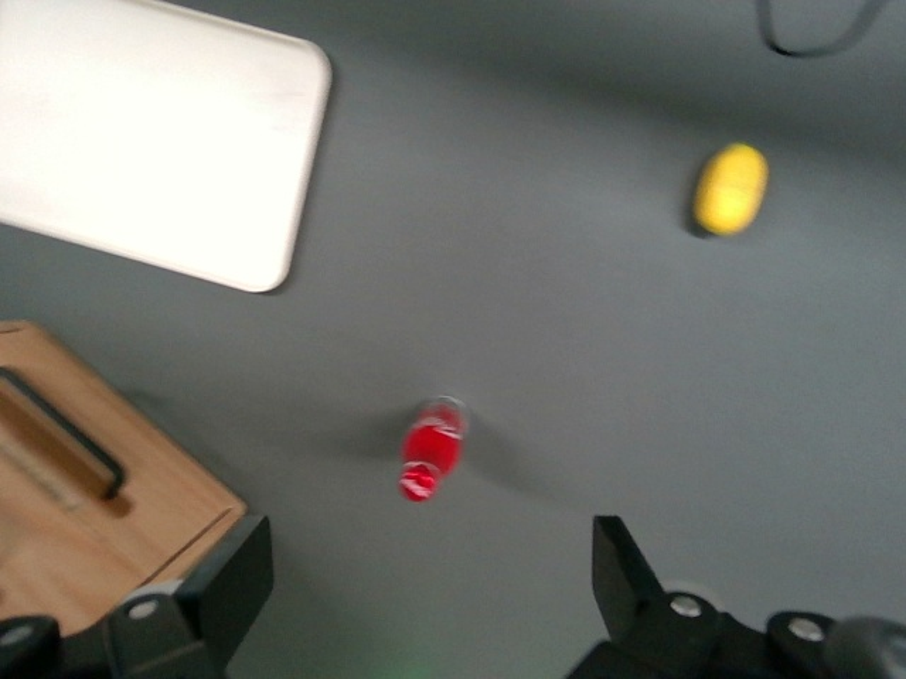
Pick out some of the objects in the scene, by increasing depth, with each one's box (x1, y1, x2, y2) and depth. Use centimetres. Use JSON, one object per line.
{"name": "red soda bottle", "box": [399, 396, 467, 502], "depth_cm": 49.2}
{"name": "wooden box", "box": [0, 321, 245, 634], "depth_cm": 51.0}
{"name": "yellow oval object", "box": [694, 143, 769, 236], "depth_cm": 52.5}
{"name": "white tray", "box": [0, 0, 330, 291], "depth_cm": 59.2}

